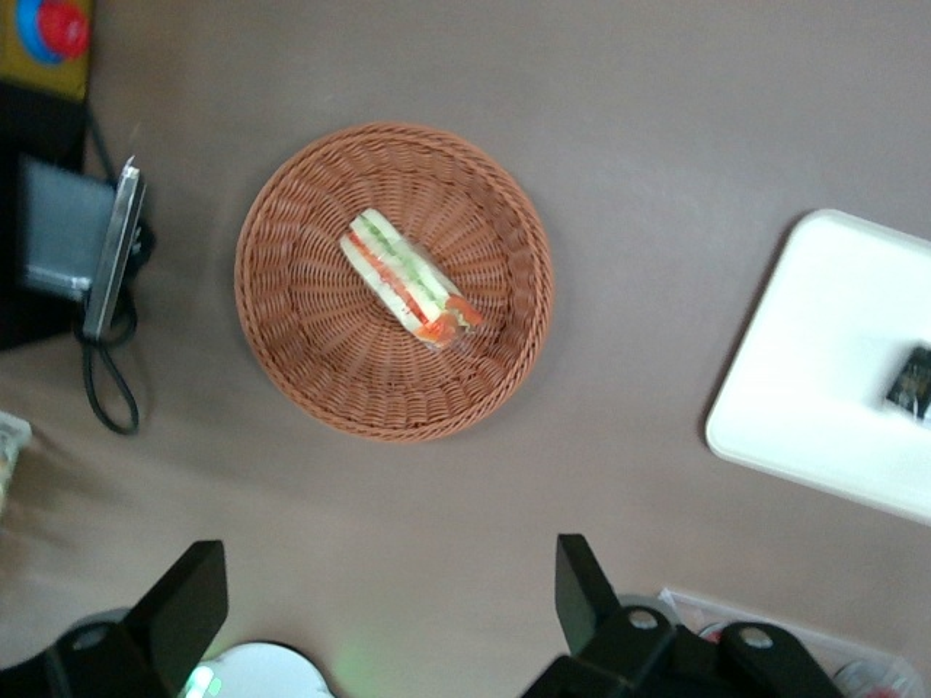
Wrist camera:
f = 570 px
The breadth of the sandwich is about 5.2 centimeters.
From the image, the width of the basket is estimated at 29.2 centimeters.
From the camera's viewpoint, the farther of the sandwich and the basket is the basket.
